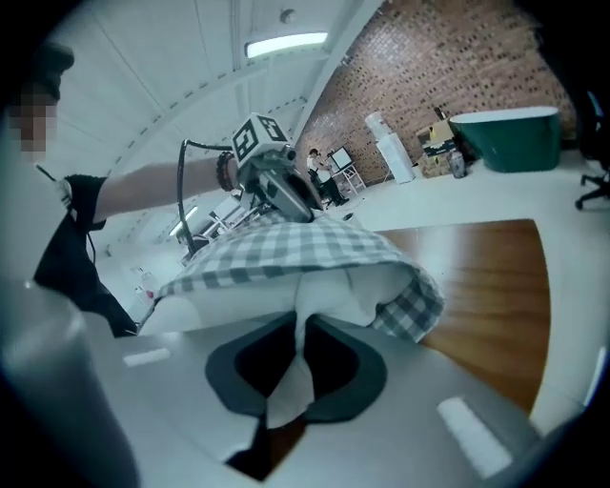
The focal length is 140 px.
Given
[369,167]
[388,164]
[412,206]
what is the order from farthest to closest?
[369,167]
[388,164]
[412,206]

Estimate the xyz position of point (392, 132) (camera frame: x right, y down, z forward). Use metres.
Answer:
(1.678, -1.920, 2.023)

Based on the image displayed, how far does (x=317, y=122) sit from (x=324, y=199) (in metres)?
2.329

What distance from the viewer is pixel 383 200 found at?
2.345m

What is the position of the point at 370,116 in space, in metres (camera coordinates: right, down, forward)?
(1.245, -2.154, 1.963)

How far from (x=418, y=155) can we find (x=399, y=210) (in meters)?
1.421

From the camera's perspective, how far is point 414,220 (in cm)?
140.6

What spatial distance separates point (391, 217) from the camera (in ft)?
5.890

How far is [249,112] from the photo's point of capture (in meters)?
2.712

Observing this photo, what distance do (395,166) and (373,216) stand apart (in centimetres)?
112.8

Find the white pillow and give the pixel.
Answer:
(323, 286)

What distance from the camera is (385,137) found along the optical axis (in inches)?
78.95

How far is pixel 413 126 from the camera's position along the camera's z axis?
68.12 inches

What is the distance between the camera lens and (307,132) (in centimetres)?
412.4

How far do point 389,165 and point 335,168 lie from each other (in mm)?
1668

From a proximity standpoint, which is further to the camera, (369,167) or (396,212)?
(369,167)

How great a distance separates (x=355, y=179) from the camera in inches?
144.69

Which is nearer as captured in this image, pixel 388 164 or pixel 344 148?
pixel 388 164
